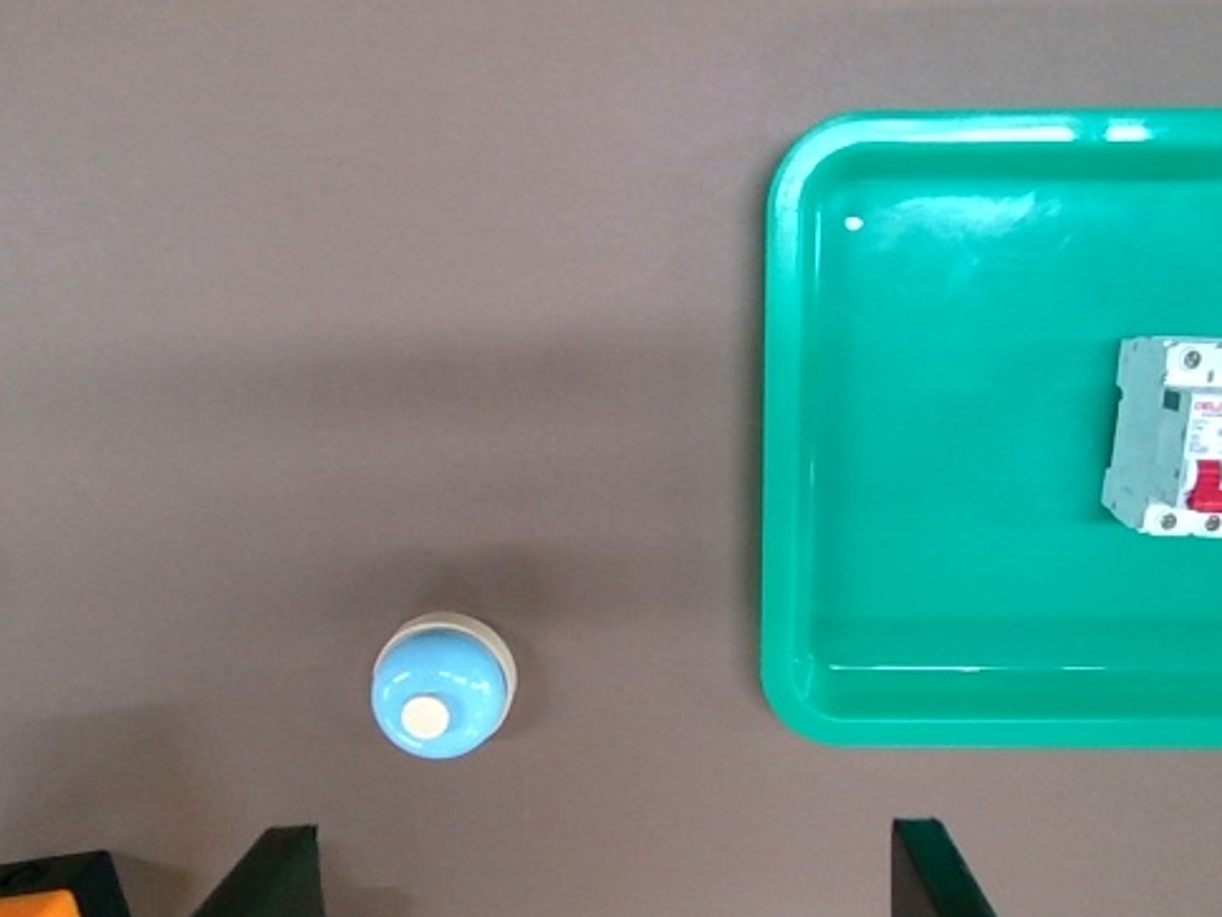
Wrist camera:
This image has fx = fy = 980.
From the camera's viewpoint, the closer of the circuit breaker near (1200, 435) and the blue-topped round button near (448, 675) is the circuit breaker.
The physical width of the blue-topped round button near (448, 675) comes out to 6 centimeters.
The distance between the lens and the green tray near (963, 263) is 41 centimeters.
